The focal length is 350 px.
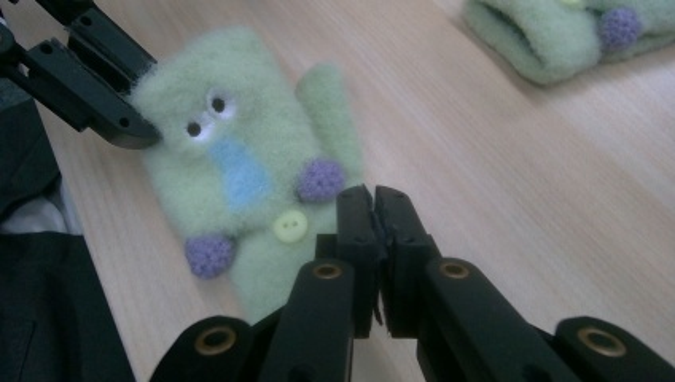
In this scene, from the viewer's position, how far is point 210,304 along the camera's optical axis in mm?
123

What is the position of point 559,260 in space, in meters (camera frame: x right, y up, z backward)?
(0.080, -0.025, -0.123)

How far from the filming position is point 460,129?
14.6cm

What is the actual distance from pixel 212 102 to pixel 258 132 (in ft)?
0.06

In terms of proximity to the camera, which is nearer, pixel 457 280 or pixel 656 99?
pixel 457 280

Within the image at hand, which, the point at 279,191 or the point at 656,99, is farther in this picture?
the point at 656,99

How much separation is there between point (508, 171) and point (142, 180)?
0.15 meters

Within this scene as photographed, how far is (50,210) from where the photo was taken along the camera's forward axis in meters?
0.24

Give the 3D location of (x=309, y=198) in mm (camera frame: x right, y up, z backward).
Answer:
(-9, -2, -113)

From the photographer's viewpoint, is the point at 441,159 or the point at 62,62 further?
the point at 441,159

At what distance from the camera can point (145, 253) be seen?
13.1 cm

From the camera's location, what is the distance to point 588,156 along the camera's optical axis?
0.14m

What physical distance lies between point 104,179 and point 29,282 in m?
0.12

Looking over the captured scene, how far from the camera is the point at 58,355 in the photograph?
192 mm

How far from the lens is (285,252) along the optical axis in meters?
0.10

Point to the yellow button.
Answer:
[290, 225]

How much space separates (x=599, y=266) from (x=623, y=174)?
41 millimetres

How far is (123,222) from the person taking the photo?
13.7 centimetres
